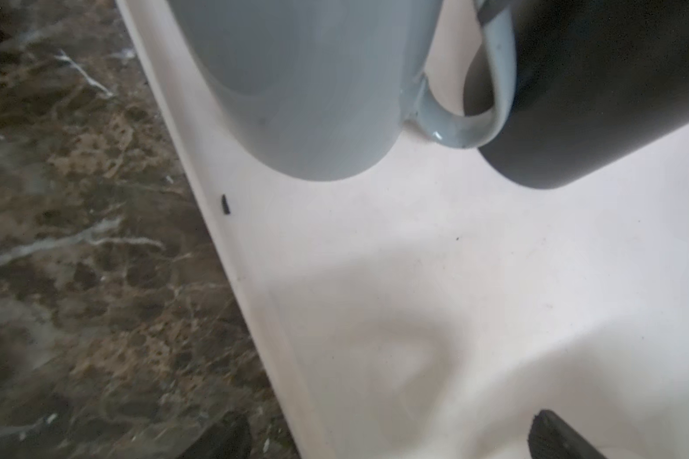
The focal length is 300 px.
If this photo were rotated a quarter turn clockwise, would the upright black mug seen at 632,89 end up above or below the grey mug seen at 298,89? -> Below.
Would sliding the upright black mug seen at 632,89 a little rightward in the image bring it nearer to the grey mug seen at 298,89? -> No.
